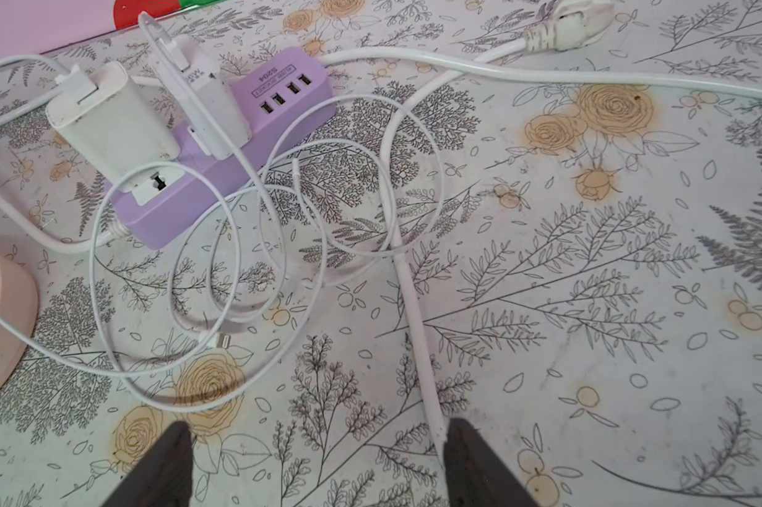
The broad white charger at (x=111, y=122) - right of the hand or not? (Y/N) N.
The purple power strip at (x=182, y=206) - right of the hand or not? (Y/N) N.
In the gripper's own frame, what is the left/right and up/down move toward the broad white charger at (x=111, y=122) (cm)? You'd move 11.0cm left and 2.2cm up.
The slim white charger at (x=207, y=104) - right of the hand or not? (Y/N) N.
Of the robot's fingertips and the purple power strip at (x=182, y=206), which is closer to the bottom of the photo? The robot's fingertips are closer to the bottom edge than the purple power strip at (x=182, y=206).
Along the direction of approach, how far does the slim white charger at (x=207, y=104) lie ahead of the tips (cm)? About 16.5cm along the axis.
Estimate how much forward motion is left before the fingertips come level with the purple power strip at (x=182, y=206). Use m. 0.175m forward.
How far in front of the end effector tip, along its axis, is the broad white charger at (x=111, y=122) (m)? About 0.163m, forward only.
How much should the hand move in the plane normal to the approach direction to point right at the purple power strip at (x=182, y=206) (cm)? Move the gripper 8.3cm left and 3.2cm down.
